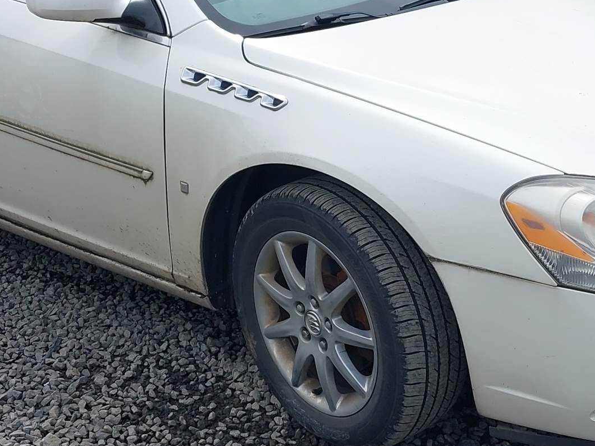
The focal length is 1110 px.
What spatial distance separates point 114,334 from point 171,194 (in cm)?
75

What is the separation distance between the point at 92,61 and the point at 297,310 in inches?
37.8

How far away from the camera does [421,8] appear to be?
3.32m

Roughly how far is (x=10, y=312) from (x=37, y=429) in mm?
774

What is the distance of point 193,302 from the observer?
343 cm

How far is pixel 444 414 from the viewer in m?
2.83

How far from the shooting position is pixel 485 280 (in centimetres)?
254

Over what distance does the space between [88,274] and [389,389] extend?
171 cm

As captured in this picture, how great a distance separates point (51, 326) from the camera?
3765 mm

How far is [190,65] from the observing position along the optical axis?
3.05 metres

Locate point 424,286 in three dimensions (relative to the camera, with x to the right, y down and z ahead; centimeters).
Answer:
(31, 15, 265)

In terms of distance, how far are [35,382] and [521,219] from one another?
170cm

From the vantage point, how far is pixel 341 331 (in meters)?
2.88

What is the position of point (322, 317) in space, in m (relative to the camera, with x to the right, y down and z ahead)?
(0.07, 0.25, 2.91)

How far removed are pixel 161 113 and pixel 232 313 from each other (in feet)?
2.99

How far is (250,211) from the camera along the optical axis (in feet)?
9.80

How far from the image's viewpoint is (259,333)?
3.12 meters

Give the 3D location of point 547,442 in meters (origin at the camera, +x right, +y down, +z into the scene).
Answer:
(0.59, 0.52, 2.64)
